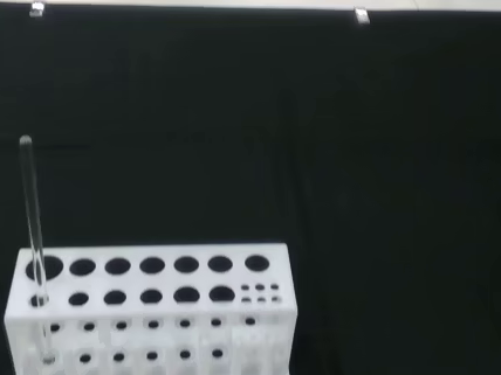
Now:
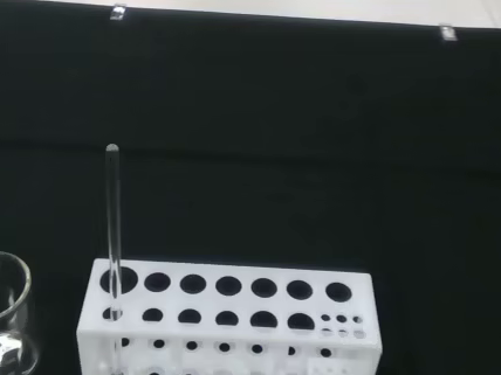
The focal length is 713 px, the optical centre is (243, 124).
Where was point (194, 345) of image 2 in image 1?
[124, 325]
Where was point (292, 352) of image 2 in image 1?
[216, 323]
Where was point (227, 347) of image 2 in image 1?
[156, 324]
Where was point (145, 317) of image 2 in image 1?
[71, 301]
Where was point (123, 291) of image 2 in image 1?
[48, 278]
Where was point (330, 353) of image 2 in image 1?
[254, 321]
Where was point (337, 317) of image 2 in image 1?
[256, 286]
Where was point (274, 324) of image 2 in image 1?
[196, 298]
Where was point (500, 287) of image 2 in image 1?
[411, 250]
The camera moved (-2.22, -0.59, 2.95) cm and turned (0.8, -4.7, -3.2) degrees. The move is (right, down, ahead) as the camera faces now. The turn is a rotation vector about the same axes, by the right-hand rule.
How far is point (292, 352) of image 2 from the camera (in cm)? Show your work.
Same point in image 1: (216, 323)
Lens distortion: small
With the camera's turn undone = (216, 323) rotated by (-0.8, 4.7, 3.2) degrees = (263, 334)
Shift in x = 263 - 292 = -29 px
Pixels from centre = 263 - 243 = 20 px
Depth = (focal length × move right - pixels from centre × move ahead) / shift = (713 × (-2.22) - 20 × 2.95) / (-29) = (-1582.86 - 59) / (-29) = -1641.86 / (-29) = 56.6 cm
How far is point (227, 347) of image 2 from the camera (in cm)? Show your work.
Same point in image 1: (156, 324)
Lens distortion: small
With the camera's turn undone = (156, 324) rotated by (-0.8, 4.7, 3.2) degrees = (203, 330)
Shift in x = 203 - 227 = -24 px
Pixels from centre = 203 - 243 = -40 px
Depth = (focal length × move right - pixels from centre × move ahead) / shift = (713 × (-2.22) - (-40) × 2.95) / (-24) = (-1582.86 - (-118)) / (-24) = -1464.86 / (-24) = 61.0 cm
